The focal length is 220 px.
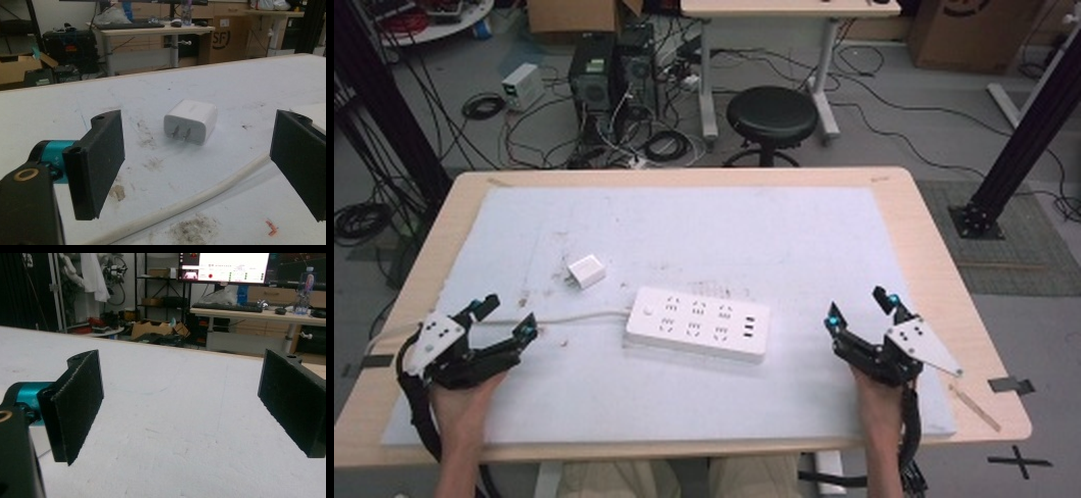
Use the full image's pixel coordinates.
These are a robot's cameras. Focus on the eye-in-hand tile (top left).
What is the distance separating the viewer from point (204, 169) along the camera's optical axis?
0.638 feet

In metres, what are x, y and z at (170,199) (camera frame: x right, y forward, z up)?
(0.006, 0.165, -0.057)

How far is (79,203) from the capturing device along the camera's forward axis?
0.247ft

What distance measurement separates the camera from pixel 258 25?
2691 millimetres

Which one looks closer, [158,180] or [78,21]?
[158,180]

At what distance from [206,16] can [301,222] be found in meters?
2.881

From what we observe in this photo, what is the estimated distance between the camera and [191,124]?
218 millimetres

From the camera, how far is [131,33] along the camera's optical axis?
1341mm

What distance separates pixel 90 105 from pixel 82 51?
8.194 ft

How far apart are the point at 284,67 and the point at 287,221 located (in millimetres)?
445

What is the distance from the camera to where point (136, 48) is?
2.351 metres

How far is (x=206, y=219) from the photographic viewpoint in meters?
0.149

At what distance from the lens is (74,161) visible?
2.82 inches

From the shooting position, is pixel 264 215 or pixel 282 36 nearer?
pixel 264 215

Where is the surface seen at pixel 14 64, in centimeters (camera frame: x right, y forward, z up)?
(-129.4, 200.8, 50.5)

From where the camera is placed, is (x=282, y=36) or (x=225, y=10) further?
(x=225, y=10)

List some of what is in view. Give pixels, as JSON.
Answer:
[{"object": "cord", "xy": [202, 196]}]

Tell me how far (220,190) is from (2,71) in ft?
7.756
